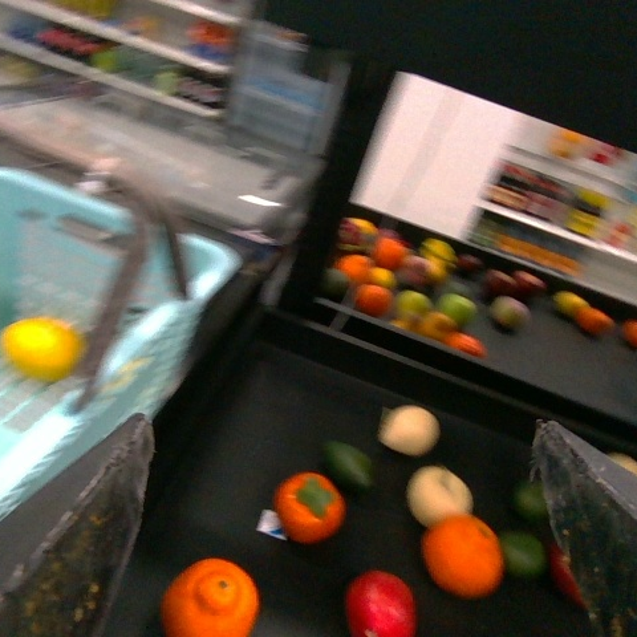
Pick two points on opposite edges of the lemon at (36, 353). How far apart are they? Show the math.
Physical size: about 6.8 cm
Edges: (25, 376), (55, 317)
Size in pixels = sqrt((55 - 25)^2 + (376 - 317)^2) = 66 px
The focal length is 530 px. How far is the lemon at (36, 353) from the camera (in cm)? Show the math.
Distance = focal length * physical size / size in pixels = 530 * 6.8 / 66 = 54.6 cm
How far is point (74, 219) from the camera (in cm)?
53.5
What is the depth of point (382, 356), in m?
0.99
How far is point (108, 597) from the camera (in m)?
0.09
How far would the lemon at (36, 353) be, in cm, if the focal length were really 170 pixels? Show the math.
Distance = focal length * physical size / size in pixels = 170 * 6.8 / 66 = 17.5 cm
